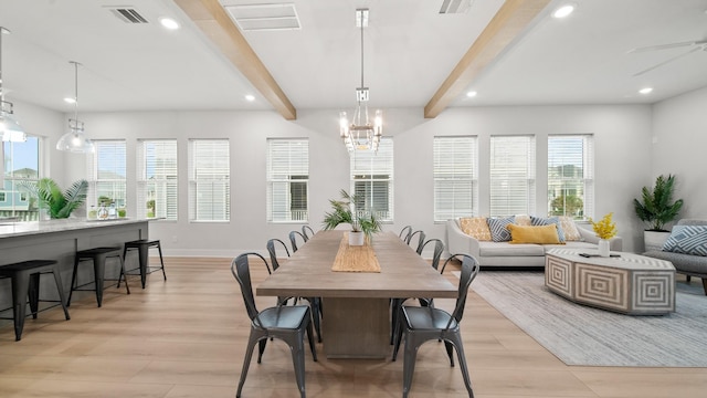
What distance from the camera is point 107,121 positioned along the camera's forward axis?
231 inches

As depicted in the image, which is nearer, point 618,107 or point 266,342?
point 266,342

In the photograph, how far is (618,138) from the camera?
5.52 m

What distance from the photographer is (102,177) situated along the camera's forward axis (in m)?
5.98

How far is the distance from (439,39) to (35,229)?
14.8ft

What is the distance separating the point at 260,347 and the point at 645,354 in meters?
2.90

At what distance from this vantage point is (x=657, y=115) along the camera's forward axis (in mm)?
5359

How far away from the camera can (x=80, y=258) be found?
336 centimetres

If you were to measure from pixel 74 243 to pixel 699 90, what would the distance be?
911cm

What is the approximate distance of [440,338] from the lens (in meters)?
1.69

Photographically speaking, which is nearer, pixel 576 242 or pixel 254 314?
pixel 254 314

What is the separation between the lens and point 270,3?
8.37 ft

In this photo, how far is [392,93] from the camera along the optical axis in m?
4.88

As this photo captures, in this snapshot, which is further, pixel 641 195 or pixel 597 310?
pixel 641 195

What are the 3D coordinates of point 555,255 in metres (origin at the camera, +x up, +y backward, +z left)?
(-0.69, -3.59, -2.45)

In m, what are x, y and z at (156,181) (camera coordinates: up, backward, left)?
(0.34, -5.91, 3.94)

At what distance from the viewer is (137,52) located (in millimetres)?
3504

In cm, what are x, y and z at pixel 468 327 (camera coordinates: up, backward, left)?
(-118, -272, -106)

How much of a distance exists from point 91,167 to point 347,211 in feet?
20.1

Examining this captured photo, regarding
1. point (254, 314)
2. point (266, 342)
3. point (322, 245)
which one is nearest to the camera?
point (254, 314)

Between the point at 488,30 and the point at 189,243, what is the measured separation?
5990 mm

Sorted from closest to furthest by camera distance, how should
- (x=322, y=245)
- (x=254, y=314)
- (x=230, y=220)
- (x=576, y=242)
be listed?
(x=254, y=314)
(x=322, y=245)
(x=576, y=242)
(x=230, y=220)

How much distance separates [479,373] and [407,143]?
431 centimetres
